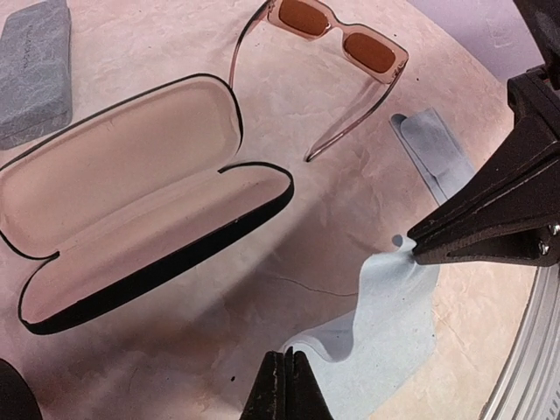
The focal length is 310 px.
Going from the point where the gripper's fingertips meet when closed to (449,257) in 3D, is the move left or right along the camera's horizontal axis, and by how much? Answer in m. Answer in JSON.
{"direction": "right", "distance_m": 0.073}

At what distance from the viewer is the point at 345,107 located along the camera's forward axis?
0.253 m

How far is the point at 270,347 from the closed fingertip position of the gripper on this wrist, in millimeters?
74

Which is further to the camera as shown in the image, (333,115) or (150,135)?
(333,115)

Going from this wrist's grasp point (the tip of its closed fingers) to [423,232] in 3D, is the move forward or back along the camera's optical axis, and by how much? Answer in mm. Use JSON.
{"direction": "forward", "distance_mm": 25}

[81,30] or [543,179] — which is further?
[81,30]

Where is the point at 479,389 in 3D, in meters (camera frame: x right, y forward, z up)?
(0.156, 0.180, -0.141)

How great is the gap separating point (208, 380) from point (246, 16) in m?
0.324

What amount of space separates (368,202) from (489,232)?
4.79 inches

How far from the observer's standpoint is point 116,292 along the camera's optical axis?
0.367 ft

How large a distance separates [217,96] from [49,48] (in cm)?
15.0

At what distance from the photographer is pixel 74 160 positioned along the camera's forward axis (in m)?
0.144

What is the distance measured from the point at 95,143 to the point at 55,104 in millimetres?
57

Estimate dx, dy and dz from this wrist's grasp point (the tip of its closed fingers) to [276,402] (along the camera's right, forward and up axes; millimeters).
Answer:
(-2, -29, 4)

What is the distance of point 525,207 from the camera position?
8.9 cm

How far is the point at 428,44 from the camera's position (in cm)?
36.1

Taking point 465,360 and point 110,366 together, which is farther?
point 465,360

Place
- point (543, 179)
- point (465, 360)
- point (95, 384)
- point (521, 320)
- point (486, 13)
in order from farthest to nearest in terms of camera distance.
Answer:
point (486, 13) > point (521, 320) > point (465, 360) > point (95, 384) > point (543, 179)

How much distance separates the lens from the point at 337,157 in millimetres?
228

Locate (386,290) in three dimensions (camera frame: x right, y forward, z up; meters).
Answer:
(0.049, 0.134, -0.037)

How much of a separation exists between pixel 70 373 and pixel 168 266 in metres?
0.097

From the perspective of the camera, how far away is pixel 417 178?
0.794 feet

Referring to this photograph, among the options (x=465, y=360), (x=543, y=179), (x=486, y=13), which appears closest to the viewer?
(x=543, y=179)

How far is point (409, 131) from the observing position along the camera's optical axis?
0.258m

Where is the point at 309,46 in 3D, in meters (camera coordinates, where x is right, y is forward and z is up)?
(0.028, 0.279, 0.163)

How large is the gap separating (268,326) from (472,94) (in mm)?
381

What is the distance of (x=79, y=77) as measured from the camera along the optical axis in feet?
0.662
